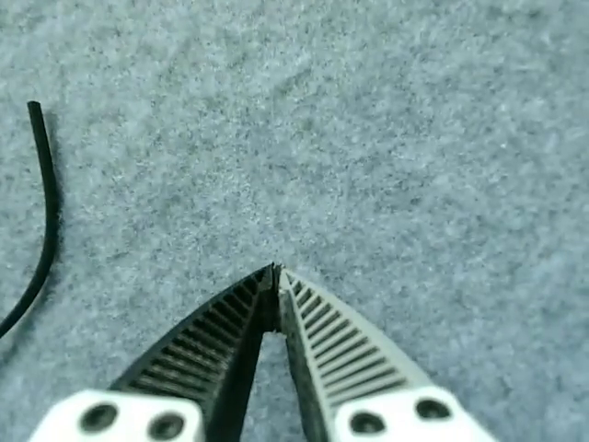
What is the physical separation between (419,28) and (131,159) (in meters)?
0.106

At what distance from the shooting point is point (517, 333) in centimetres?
12.6

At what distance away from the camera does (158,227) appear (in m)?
0.145

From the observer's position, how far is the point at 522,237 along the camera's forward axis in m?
0.126

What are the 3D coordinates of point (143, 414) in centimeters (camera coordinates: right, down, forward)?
(-2.6, 3.3, 7.1)

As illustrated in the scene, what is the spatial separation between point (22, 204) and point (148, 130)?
56mm

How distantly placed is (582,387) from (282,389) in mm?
90

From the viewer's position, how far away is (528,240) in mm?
126

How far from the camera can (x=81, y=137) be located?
150 mm

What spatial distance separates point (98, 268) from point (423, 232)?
0.112 meters

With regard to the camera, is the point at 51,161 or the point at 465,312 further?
the point at 51,161

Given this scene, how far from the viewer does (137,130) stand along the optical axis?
14.7 centimetres

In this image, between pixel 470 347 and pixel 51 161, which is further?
pixel 51 161

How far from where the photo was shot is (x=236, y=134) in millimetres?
140

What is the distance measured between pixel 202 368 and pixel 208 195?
67mm

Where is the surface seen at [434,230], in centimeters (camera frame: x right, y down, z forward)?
(4.4, 0.3, 13.0)

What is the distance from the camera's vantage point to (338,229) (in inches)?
5.31

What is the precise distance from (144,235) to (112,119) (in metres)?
0.043

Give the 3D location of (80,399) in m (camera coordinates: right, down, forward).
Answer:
(-0.038, 0.032, 0.075)

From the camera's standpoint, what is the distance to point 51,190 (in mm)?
150

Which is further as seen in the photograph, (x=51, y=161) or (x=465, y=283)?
(x=51, y=161)
